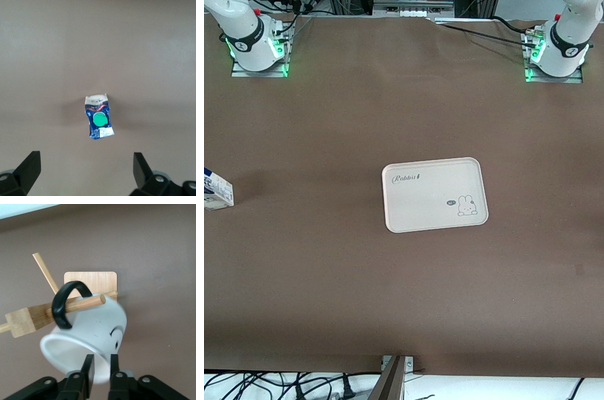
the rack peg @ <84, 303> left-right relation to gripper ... left
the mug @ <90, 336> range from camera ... 17.5 cm
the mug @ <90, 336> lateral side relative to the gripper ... left
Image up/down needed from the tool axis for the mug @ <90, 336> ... up
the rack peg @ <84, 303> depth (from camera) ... 15.8 cm
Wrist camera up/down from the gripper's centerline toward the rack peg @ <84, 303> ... up
